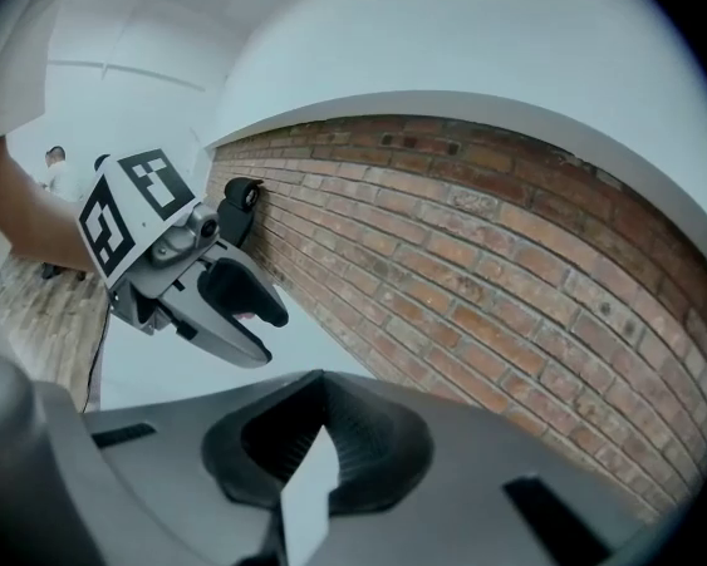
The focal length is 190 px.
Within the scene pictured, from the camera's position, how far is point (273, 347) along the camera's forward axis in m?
0.458

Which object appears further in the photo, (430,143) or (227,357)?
(430,143)

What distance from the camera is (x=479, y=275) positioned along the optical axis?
1.227 ft

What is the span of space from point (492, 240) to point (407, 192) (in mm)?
231

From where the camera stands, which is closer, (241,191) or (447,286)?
(447,286)

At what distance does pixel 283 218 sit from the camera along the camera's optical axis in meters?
0.753

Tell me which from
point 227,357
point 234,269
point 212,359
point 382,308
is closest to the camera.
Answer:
point 227,357

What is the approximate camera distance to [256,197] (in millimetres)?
849

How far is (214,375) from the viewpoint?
0.304 metres

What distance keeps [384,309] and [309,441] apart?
427 mm

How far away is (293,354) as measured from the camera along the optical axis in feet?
1.535

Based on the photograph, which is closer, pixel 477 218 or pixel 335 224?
pixel 477 218

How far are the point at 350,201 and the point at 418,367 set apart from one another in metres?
0.502

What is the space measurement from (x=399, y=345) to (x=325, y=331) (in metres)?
0.255

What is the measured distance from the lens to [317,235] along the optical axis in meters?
0.640

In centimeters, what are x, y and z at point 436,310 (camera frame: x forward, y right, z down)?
(42.9, 19.4, 6.4)

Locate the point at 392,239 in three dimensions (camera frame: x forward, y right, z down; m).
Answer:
(0.486, 0.102, -0.114)

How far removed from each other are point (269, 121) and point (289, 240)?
1.867 feet

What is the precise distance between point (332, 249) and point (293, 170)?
0.432 meters

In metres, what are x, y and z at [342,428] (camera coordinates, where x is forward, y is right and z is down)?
(0.087, -0.004, 0.078)

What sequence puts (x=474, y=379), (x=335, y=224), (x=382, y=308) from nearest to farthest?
(x=474, y=379)
(x=382, y=308)
(x=335, y=224)

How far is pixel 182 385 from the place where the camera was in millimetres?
248

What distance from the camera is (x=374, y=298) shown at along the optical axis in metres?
0.520
